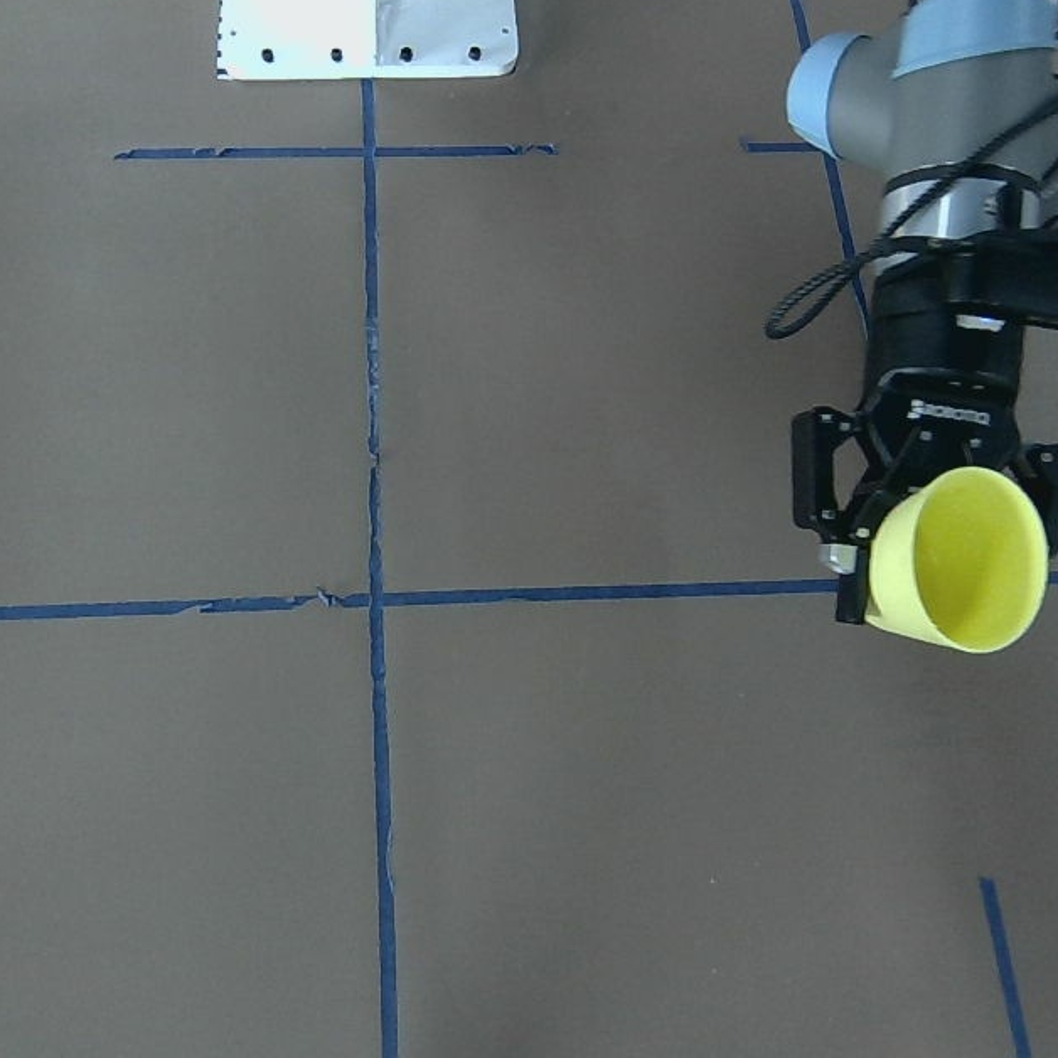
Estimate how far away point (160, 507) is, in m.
0.852
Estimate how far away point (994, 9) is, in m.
0.578
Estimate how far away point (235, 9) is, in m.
1.034
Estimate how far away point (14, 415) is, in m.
0.882
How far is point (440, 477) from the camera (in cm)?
87.6
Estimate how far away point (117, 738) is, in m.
0.787
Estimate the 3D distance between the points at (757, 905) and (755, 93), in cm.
69.2
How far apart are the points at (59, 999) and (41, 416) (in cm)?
40.7
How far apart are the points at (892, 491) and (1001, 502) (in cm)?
4.9
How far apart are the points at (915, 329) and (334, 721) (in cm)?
45.7
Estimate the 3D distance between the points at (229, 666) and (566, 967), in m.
0.299
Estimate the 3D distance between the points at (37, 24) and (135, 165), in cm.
18.2
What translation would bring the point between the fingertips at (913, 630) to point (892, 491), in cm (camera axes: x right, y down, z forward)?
-1.5, -7.0, -1.1
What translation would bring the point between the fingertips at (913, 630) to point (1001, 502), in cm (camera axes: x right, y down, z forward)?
3.1, -6.5, -2.8
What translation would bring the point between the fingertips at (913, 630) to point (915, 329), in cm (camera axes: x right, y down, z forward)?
-0.4, -14.9, -1.1
